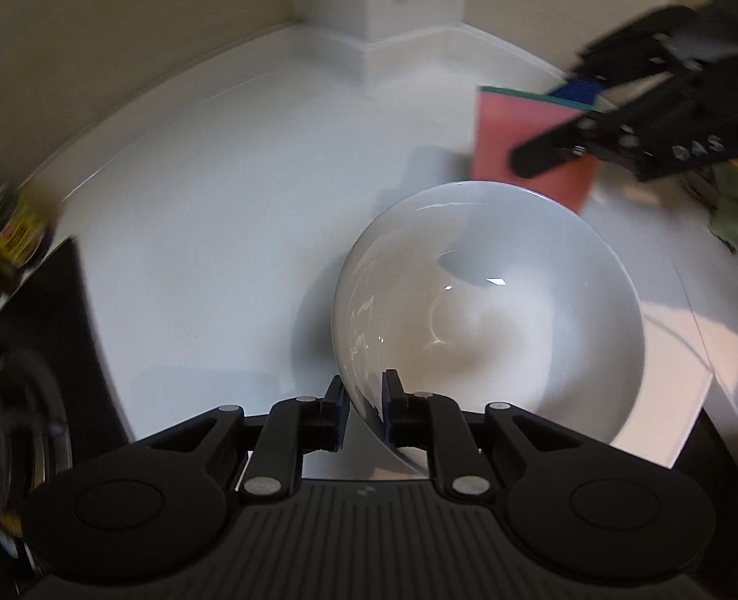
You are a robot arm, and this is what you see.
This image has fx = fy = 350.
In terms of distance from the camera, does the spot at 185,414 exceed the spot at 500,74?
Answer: No
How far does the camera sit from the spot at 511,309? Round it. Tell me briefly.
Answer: It's roughly 8 in from the lens.
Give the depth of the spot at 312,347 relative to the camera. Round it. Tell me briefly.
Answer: Close to 8 in.
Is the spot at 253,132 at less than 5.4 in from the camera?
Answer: No
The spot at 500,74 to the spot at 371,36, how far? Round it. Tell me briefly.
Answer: 6 in or so.
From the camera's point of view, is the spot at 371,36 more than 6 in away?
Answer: Yes
